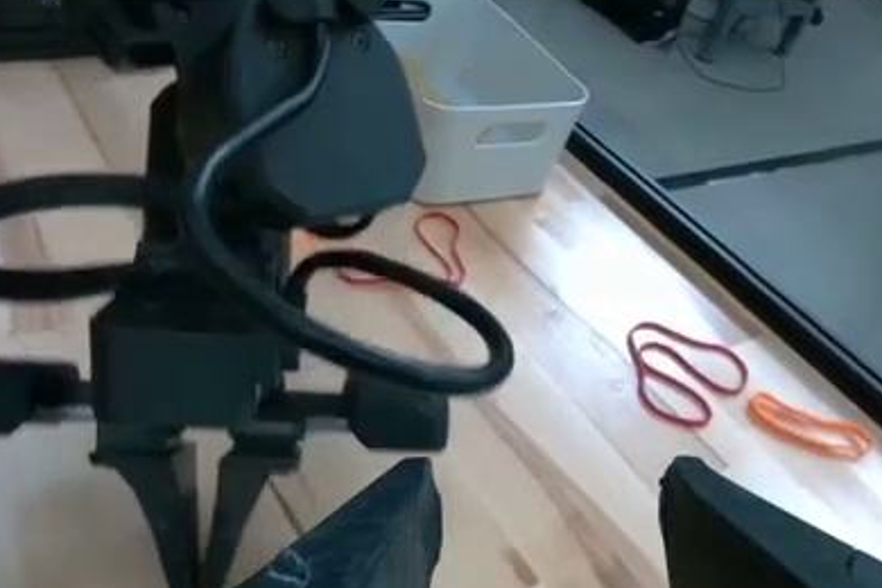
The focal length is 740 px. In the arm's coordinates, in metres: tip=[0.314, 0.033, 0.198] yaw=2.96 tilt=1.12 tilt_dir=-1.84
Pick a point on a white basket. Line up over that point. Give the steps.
White basket: pixel (503, 148)
Spot straight below the gripper: below the picture
Offset right in the picture ≈ 0.031 m
Offset up in the picture ≈ 0.403 m
Picture right, in the arm's axes = (cos(yaw), sin(yaw)) = (cos(2.96), sin(2.96)) = (-0.984, 0.181)
Picture up, in the arm's axes = (-sin(yaw), cos(yaw)) = (-0.181, -0.984)
Move = offset right * picture right + offset up * picture up = 0.031 * (-0.984, 0.181) + 0.403 * (-0.181, -0.984) = (-0.103, -0.391) m
Goal = tip + move = (0.314, 0.033) + (-0.103, -0.391) = (0.211, -0.358) m
Length of the move = sqrt((-0.103)^2 + (-0.391)^2) = 0.404 m
Lined up to begin with (within 0.02 m)? 0.404 >= 0.02, so no
